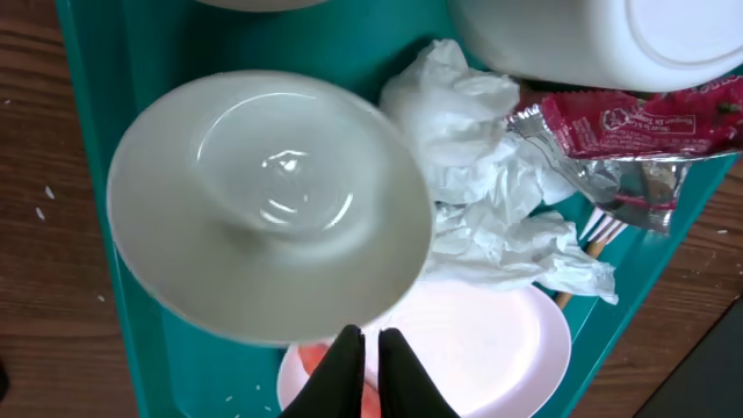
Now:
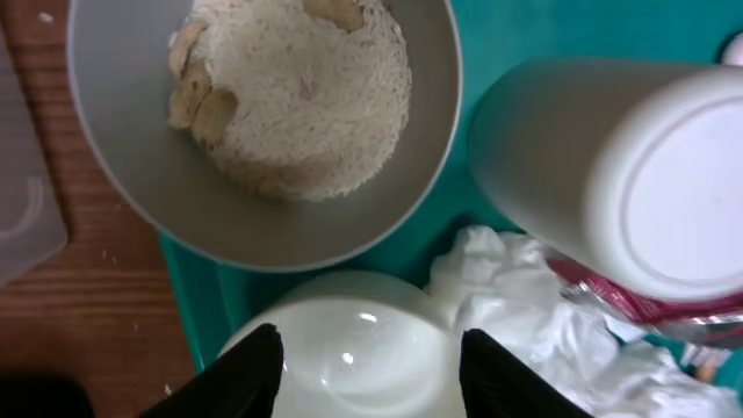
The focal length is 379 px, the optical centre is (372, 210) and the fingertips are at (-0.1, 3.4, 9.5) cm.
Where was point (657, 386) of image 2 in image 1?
[558, 253]
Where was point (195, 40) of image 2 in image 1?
out of view
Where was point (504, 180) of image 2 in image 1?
out of view
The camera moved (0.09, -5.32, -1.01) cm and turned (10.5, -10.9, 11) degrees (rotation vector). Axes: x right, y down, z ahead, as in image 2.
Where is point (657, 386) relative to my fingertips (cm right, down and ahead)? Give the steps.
In image 1: (558, 253)
Lens distortion: small
With the camera's turn undone = (558, 253) rotated by (-10.5, 10.9, -11) degrees = (679, 285)
Parallax in y = 285 - 386 = -101 px
Pixels from centre = 285 - 210 = 75 px
Depth = (focal length · move down - pixels from centre · move ahead) / parallax = (379 · (-5.32) - 75 · (-1.01)) / (-101) = (-2016.28 - (-75.75)) / (-101) = -1940.53 / (-101) = 19.2 cm
Right of the camera ≈ 14.7 cm
Down from the camera ≈ 9.1 cm
Offset = (right, down, depth) - fingertips = (14.7, 9.1, 19.2) - (-0.1, 3.4, 9.5) = (14.8, 5.7, 9.7) cm
Would the fingertips close on that exact spot? no
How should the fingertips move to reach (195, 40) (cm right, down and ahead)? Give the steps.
In image 1: out of view, so can't triangulate
Depth ≈ 14.4 cm
Right of the camera = (x - centre x) · depth / focal length = (195 - 372) · 14.4 / 379 = -6.7 cm
Down from the camera = (y - centre y) · depth / focal length = (40 - 210) · 14.4 / 379 = -6.5 cm
Offset = (right, down, depth) - fingertips = (-6.7, -6.5, 14.4) - (-0.1, 3.4, 9.5) = (-6.6, -9.9, 4.9) cm
Would the fingertips close on that exact spot? no
